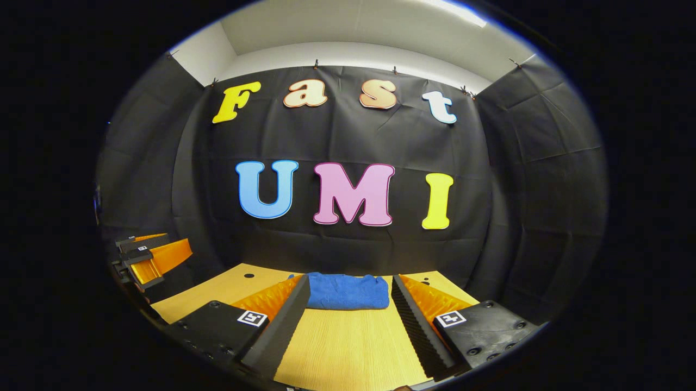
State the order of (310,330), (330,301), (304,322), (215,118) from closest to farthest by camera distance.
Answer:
1. (310,330)
2. (304,322)
3. (330,301)
4. (215,118)

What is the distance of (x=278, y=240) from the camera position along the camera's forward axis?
0.769 meters

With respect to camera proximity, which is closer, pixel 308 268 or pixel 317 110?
pixel 317 110

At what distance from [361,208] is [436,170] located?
0.413m

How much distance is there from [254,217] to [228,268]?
1.542 feet

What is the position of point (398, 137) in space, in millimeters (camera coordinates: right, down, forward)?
(222, -330, 734)

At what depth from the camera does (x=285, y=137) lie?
71.6cm

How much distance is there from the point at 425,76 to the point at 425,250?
3.831 feet

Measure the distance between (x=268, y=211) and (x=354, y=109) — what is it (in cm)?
67.6

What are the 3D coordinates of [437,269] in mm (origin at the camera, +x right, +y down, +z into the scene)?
(483, 434, 803)

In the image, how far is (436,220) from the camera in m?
0.766

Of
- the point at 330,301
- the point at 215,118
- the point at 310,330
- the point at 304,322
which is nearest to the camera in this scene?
the point at 310,330

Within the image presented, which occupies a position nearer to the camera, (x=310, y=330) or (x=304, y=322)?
(x=310, y=330)

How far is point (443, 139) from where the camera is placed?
74.2 cm

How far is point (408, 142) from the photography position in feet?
2.417

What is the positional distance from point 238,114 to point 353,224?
0.872 metres

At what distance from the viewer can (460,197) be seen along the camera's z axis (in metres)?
0.763

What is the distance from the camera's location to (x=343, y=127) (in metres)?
0.722

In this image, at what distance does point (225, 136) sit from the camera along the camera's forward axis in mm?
679

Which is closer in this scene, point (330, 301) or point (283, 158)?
point (330, 301)

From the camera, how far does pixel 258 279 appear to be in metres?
0.649

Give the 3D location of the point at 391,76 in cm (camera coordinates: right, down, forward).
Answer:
(23.3, -78.8, 72.1)

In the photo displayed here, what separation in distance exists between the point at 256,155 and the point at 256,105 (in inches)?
12.75
